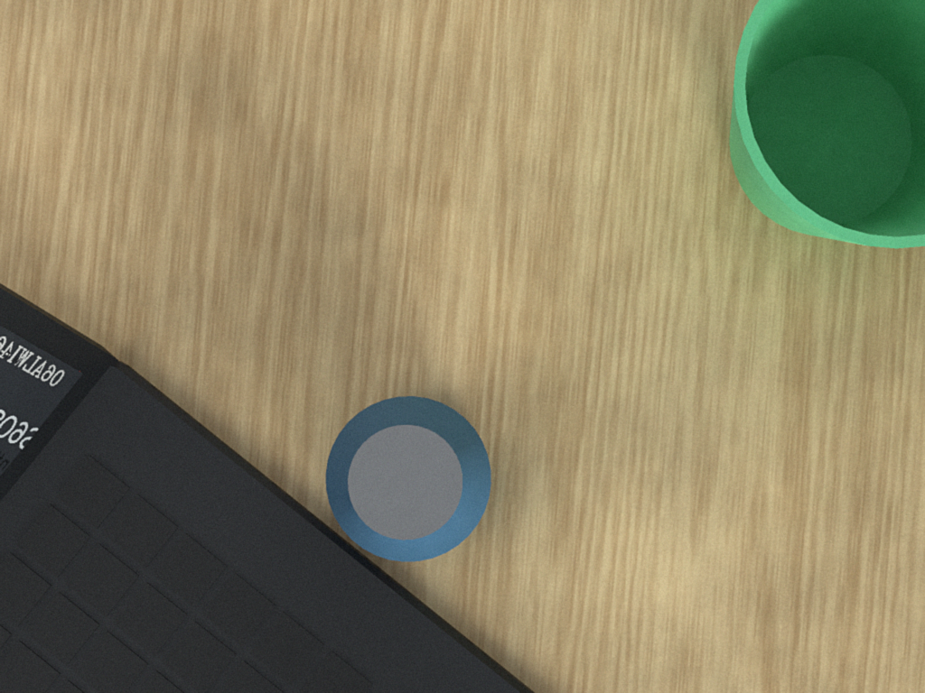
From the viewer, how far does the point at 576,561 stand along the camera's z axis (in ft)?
2.131

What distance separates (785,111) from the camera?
0.650 metres

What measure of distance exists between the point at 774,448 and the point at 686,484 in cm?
3.0

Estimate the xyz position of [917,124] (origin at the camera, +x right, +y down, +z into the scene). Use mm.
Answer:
(140, -68, 644)

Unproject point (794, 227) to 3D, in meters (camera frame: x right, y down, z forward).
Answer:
(0.098, -0.035, 0.621)

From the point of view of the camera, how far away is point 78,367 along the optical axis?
628 millimetres

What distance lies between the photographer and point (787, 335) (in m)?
0.652

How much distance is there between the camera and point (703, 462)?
0.651m

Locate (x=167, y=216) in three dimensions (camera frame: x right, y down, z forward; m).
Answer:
(-0.092, -0.041, 0.653)

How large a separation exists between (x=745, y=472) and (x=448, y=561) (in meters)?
0.096

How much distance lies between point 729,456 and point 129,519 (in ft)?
0.609

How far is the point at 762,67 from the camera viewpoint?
62.5 cm

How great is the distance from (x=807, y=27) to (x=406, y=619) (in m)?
0.214

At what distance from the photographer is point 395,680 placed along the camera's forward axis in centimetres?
63.6

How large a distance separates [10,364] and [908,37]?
278mm

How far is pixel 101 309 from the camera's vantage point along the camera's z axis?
25.68 inches

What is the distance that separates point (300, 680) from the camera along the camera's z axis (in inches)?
25.05
